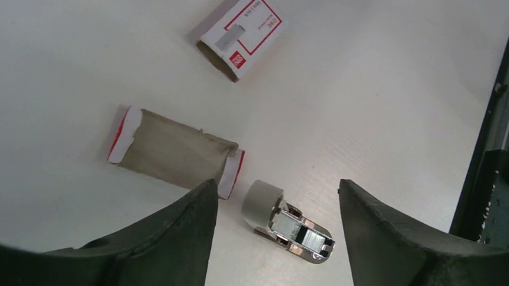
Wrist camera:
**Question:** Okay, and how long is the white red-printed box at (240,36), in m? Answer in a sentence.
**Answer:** The actual length of the white red-printed box at (240,36) is close to 0.066 meters.

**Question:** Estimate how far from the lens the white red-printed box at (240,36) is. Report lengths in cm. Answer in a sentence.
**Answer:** Along the camera's viewing axis, the white red-printed box at (240,36) is 21.2 centimeters out.

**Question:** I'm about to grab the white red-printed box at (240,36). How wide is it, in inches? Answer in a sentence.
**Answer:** A grasp on the white red-printed box at (240,36) requires a jaw opening of about 1.5 inches.

